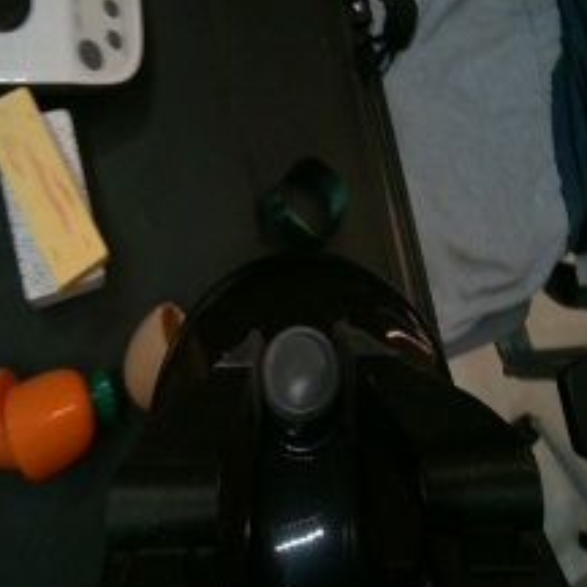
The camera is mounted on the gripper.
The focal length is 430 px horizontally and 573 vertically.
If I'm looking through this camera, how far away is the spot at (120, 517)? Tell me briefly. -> That's 2.7 in.
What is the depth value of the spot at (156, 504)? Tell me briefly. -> The camera is 2.7 in from the spot at (156, 504).
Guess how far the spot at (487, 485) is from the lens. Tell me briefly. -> Depth: 2.8 in.
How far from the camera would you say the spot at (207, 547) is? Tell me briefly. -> 2.7 in.
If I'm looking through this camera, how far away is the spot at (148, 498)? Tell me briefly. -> Estimated at 2.8 in.
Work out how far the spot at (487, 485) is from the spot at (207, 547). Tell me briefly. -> About 1.8 in.
